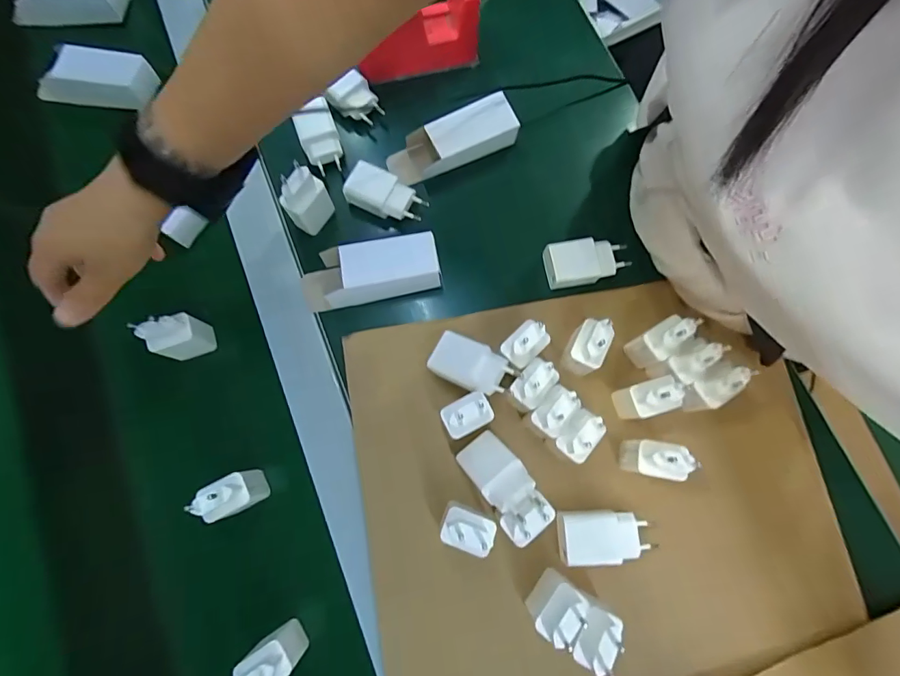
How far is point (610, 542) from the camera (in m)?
0.355
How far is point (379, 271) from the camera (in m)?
0.405
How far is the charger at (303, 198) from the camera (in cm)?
41.4
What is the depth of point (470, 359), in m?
0.374
